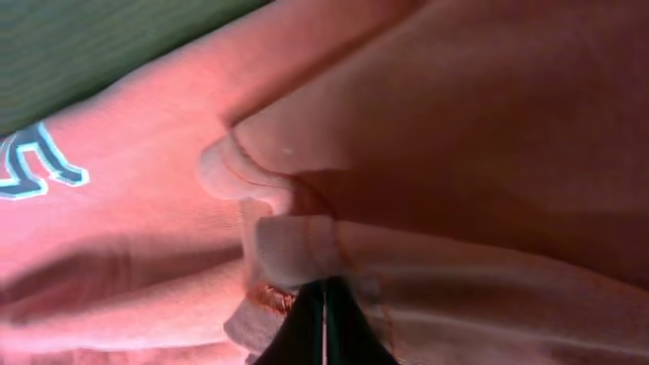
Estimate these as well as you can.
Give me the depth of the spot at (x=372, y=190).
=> 9.5 centimetres
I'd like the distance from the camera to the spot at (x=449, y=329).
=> 9.3 centimetres
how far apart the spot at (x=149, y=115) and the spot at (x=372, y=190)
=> 7.5 centimetres
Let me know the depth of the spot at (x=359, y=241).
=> 9.4 centimetres
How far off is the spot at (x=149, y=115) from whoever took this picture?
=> 10.6 centimetres
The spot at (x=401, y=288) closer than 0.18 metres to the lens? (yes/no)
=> Yes
